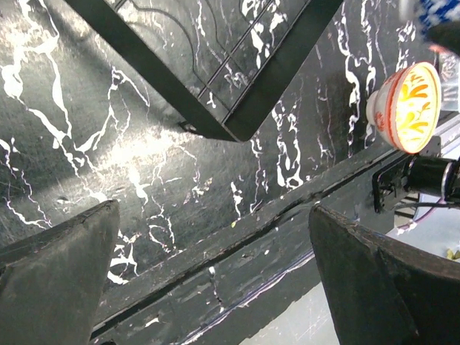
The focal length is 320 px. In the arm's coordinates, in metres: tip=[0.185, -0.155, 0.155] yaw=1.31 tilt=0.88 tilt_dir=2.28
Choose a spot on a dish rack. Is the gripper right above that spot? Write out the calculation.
Dish rack: pixel (215, 44)
Where the gripper would land: (117, 165)
Error right in the image ≈ 0.097 m
Error up in the image ≈ 0.105 m
Image right, in the arm's axes = (cos(yaw), sin(yaw)) = (cos(1.31), sin(1.31)) = (0.258, 0.966)
Image up, in the arm's axes = (-sin(yaw), cos(yaw)) = (-0.966, 0.258)
Move = error right × image right + error up × image up = 0.097 × (0.258, 0.966) + 0.105 × (-0.966, 0.258) = (-0.076, 0.121) m
Target = tip + move = (0.185, -0.155) + (-0.076, 0.121) = (0.109, -0.034) m
Length of the move = √((-0.076)² + 0.121²) = 0.143 m
Lined up (within 0.02 m)? 0.143 ≥ 0.02, so no
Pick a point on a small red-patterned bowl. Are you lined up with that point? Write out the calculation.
Small red-patterned bowl: pixel (407, 126)
Where the gripper would land: (117, 165)
Error right in the image ≈ 0.404 m
Error up in the image ≈ 0.023 m
Image right, in the arm's axes = (cos(yaw), sin(yaw)) = (cos(1.31), sin(1.31)) = (0.258, 0.966)
Image up, in the arm's axes = (-sin(yaw), cos(yaw)) = (-0.966, 0.258)
Move = error right × image right + error up × image up = 0.404 × (0.258, 0.966) + 0.023 × (-0.966, 0.258) = (0.082, 0.396) m
Target = tip + move = (0.185, -0.155) + (0.082, 0.396) = (0.267, 0.241) m
Length of the move = √(0.082² + 0.396²) = 0.404 m
Lined up (within 0.02 m)? 0.404 ≥ 0.02, so no
